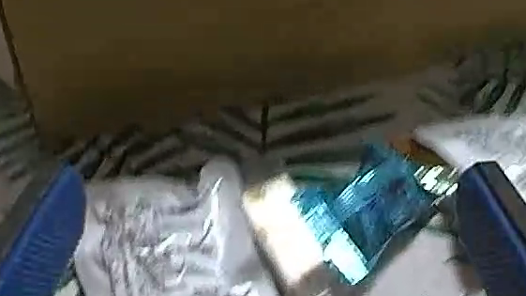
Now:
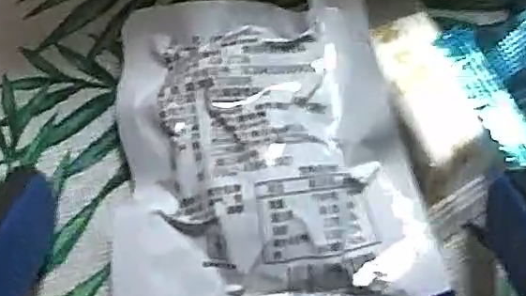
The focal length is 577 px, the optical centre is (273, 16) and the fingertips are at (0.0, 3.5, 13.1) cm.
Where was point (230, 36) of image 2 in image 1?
[145, 203]
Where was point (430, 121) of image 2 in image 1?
[285, 255]
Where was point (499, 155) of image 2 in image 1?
[337, 275]
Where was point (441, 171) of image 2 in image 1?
[293, 289]
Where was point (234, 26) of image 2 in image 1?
[148, 196]
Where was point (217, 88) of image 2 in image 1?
[138, 239]
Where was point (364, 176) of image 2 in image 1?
[240, 293]
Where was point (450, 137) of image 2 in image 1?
[300, 266]
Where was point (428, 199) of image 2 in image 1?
out of view
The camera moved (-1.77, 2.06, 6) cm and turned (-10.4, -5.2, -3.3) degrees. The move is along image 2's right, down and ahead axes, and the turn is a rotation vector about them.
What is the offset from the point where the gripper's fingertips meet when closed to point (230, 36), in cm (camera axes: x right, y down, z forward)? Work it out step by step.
In image 1: (145, 203)
Lens distortion: too large to triangulate
Estimated depth ≈ 12.6 cm
Right of the camera = (x - centre x) · depth / focal length = (230 - 273) · 12.6 / 577 = -0.9 cm
Down from the camera = (y - centre y) · depth / focal length = (36 - 16) · 12.6 / 577 = 0.4 cm
Offset = (right, down, depth) - fingertips = (-0.9, 0.4, 12.6) - (0.0, 3.5, 13.1) = (-0.9, -3.1, -0.5) cm
Between the fingers? no
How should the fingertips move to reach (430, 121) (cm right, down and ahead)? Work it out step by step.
In image 1: (285, 255)
Lens distortion: large, but it has little effect on this depth
With the camera's turn undone = (285, 255) rotated by (10.4, 5.2, 3.3) degrees = (325, 142)
Disparity in x = 325 - 430 = -105 px
Pixels from centre = 325 - 273 = 52 px
Depth = (focal length · move right - pixels from centre · move ahead) / disparity = (577 · (-1.77) - 52 · 6) / (-105) = (-1021.29 - 312) / (-105) = -1333.29 / (-105) = 12.7 cm
Right of the camera ≈ 3.6 cm
Down from the camera ≈ 2.4 cm
Offset = (right, down, depth) - fingertips = (3.6, 2.4, 12.7) - (0.0, 3.5, 13.1) = (3.6, -1.1, -0.4) cm
Between the fingers? maybe
